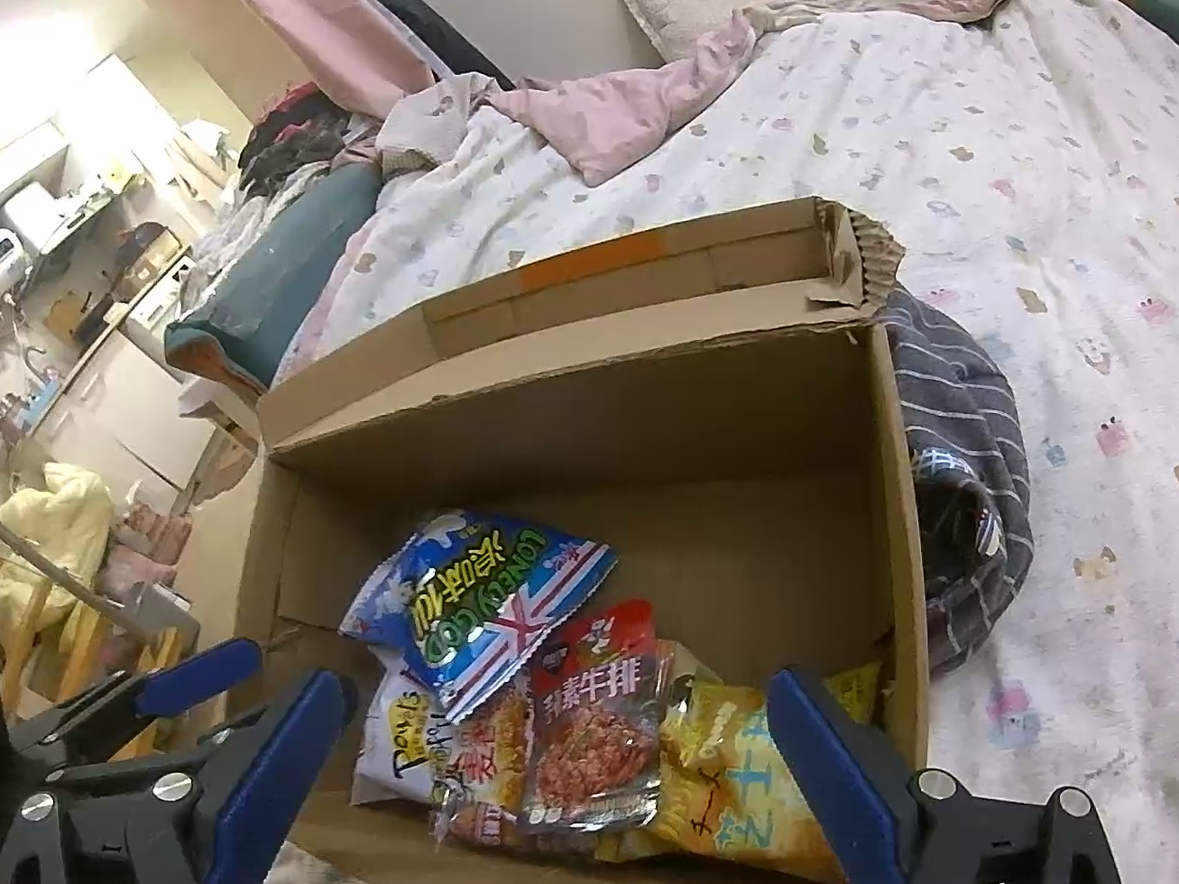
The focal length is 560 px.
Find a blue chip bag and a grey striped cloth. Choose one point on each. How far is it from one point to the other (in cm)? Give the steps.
Blue chip bag: at (468, 599), depth ≈ 23.5 cm
Grey striped cloth: at (960, 411), depth ≈ 18.5 cm
Gap across the image ≈ 22.2 cm
Depth gap = 23.5 - 18.5 = 5.0 cm
Distance = √(gap across the image² + depth gap²) = √(22.2² + 5.0²) = 22.8 cm
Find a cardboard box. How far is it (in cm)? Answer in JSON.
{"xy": [684, 395], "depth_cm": 18.5}
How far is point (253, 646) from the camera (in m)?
0.206
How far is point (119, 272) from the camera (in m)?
2.008
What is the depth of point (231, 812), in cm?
6.3
